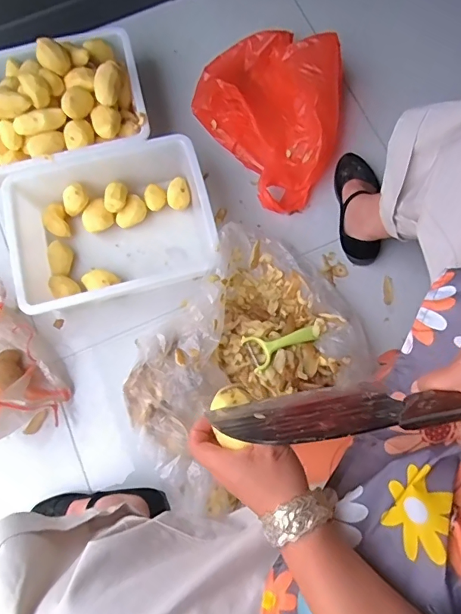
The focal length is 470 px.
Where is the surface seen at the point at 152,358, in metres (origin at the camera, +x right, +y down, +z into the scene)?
(-0.126, 0.083, 0.756)

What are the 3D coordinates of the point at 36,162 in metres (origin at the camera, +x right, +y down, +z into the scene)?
(-0.346, -0.259, 0.835)

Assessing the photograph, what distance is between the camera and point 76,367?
86.4 centimetres

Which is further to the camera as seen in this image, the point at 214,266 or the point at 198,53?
the point at 198,53

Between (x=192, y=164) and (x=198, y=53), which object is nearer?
(x=192, y=164)

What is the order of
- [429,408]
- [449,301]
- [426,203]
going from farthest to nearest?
[426,203]
[449,301]
[429,408]

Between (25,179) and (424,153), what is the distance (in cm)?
67.2

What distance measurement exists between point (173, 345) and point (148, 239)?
23.9 centimetres

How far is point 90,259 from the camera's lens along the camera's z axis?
0.900 meters

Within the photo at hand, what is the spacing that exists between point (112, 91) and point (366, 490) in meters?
0.772

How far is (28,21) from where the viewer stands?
1.053 metres

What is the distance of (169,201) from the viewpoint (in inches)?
35.46

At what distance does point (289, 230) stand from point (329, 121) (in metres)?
0.212

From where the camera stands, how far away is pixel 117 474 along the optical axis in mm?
829

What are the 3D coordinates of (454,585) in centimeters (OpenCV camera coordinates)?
(17.0, 21.1, 35.4)

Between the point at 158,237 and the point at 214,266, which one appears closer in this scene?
the point at 214,266

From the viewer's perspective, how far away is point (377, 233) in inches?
31.57

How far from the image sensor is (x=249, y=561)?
398 mm

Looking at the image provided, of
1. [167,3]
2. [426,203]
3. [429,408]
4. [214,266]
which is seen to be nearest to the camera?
[429,408]

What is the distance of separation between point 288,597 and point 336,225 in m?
0.701

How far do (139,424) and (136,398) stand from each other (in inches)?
2.20

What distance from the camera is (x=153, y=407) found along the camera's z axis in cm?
78.3

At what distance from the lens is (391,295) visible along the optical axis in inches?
33.70
